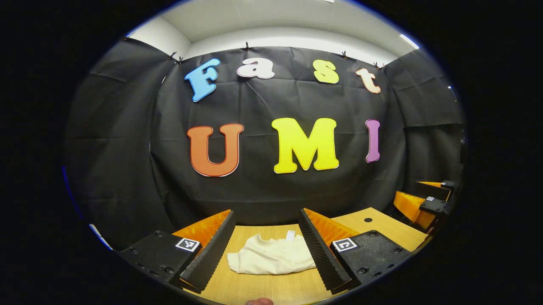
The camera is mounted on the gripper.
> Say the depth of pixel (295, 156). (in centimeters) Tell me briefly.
About 63.2 cm.
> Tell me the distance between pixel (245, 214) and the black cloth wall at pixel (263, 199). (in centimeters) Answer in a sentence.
My estimate is 14.7 cm.
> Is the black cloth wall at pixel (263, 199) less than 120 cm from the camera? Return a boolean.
True
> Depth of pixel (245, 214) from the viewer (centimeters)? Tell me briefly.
Estimated at 65.0 cm.
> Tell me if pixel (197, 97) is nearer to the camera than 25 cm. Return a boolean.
False
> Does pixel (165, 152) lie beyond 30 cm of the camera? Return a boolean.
True
